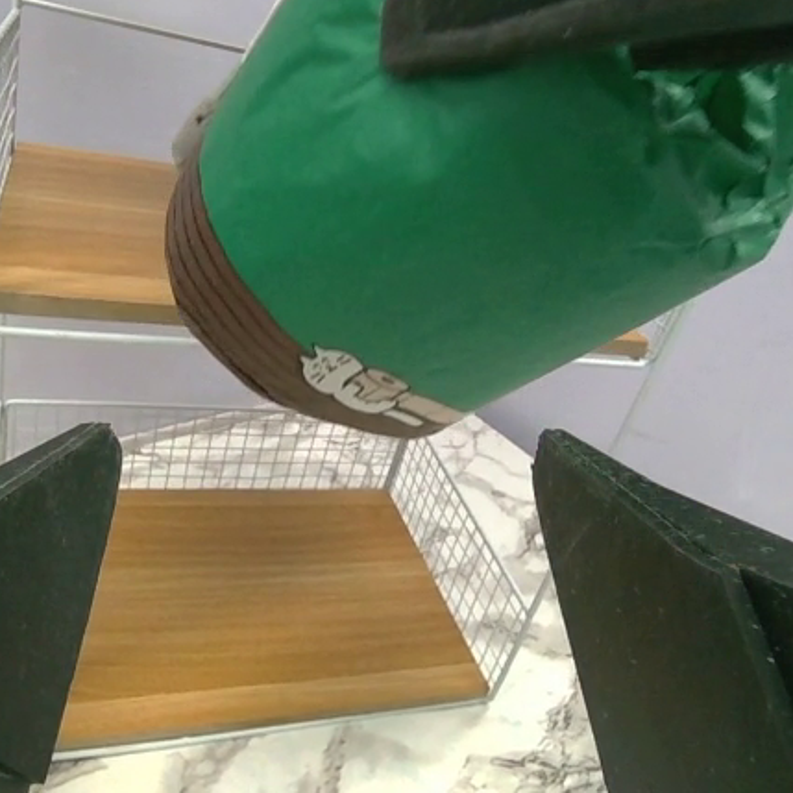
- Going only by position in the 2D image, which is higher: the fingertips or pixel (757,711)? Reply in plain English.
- The fingertips are higher in the 2D image.
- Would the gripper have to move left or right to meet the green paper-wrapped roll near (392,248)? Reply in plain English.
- The green paper-wrapped roll lies to the gripper's right.
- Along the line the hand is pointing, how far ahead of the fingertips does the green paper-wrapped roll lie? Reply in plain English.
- Looking down the gripper's axis, the fingertips are behind the green paper-wrapped roll by 1.0 inches.
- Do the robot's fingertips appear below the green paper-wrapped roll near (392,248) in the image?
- Yes.
